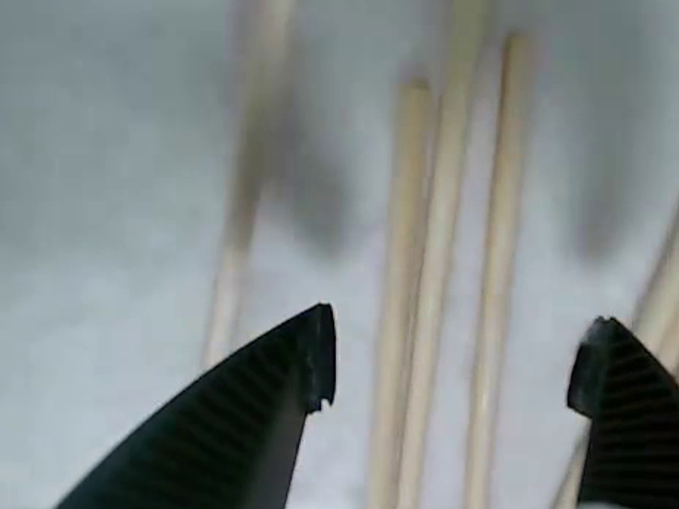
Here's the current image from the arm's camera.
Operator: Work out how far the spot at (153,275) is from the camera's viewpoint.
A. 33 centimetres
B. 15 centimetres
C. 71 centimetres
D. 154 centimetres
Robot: B
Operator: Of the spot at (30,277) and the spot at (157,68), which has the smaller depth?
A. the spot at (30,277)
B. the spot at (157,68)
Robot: B
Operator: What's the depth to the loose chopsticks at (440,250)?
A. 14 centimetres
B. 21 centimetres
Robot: A
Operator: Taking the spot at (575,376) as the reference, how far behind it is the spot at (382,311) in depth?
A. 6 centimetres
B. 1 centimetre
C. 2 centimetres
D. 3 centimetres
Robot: D
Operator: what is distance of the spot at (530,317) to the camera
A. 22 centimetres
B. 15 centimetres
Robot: B
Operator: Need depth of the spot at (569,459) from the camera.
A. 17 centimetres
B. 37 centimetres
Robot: A
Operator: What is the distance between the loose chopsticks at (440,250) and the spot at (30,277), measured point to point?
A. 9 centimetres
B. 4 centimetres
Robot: A
